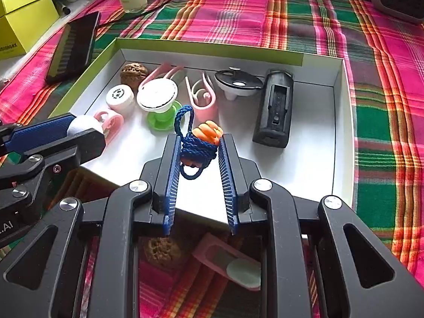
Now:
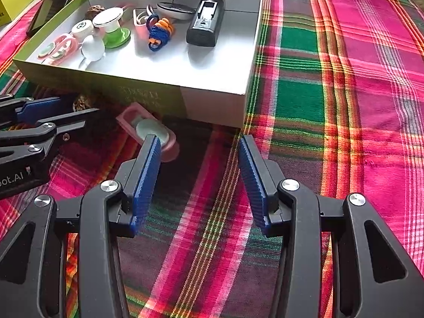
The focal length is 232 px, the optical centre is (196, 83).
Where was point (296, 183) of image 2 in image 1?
on the gripper
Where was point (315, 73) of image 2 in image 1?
[390, 171]
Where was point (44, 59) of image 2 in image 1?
hidden
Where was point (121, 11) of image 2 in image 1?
[173, 86]
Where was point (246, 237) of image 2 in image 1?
out of view
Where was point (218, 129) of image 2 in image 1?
hidden
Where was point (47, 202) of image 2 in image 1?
on the gripper
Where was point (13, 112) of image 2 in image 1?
moved
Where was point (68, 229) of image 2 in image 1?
on the gripper
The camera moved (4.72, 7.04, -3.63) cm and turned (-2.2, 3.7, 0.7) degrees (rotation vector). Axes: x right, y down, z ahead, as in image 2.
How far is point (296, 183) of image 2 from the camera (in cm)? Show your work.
In image 1: it moves with the camera, so can't triangulate
Depth by eye ≈ 7.6 cm
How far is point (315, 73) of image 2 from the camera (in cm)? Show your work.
In image 1: (390, 171)
Lens distortion: too large to triangulate
Depth by eye ≈ 17.3 cm
